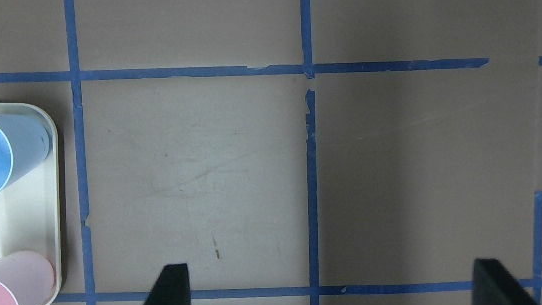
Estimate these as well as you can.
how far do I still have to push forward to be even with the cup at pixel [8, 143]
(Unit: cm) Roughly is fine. 24 cm
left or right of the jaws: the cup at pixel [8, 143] left
